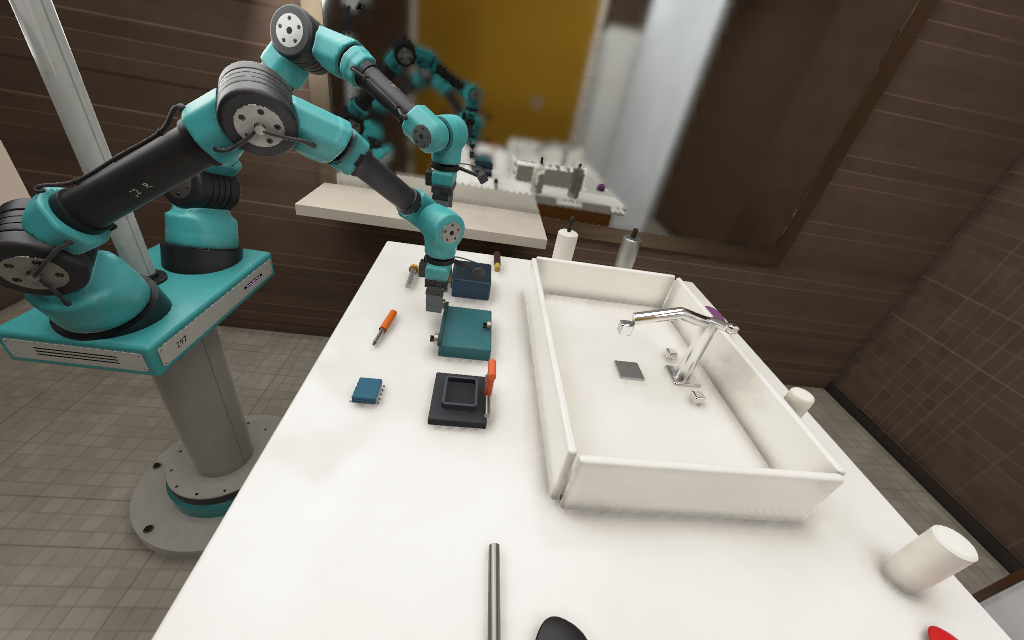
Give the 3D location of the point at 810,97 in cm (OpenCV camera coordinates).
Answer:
(120.4, -89.8, 155.5)

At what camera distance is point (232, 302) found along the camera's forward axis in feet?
3.327

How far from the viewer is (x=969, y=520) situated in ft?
5.746

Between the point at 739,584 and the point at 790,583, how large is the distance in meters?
0.087

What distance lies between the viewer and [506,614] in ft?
1.621

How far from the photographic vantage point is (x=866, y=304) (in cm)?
215.5

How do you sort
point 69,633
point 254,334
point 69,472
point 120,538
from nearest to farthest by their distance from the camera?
point 69,633
point 120,538
point 69,472
point 254,334

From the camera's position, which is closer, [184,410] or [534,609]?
[534,609]

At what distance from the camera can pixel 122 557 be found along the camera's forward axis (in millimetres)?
1160

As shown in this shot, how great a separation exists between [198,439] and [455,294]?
0.893m

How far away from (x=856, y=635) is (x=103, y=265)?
141.6 centimetres

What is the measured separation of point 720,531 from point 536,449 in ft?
1.079

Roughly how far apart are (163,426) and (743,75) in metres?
2.673

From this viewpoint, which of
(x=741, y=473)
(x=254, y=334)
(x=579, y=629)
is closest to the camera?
(x=579, y=629)

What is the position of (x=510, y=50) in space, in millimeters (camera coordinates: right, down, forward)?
(-6, -1000, 1430)

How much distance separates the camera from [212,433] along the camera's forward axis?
3.826 ft

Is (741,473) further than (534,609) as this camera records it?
Yes

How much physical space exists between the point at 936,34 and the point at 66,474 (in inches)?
139.46

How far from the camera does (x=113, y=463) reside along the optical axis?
1383 millimetres

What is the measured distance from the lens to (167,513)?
1237 millimetres

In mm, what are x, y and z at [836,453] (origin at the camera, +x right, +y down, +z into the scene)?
(705, 290, 838)

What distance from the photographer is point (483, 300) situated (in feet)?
3.692

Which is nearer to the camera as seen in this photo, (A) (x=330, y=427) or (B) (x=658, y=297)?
(A) (x=330, y=427)
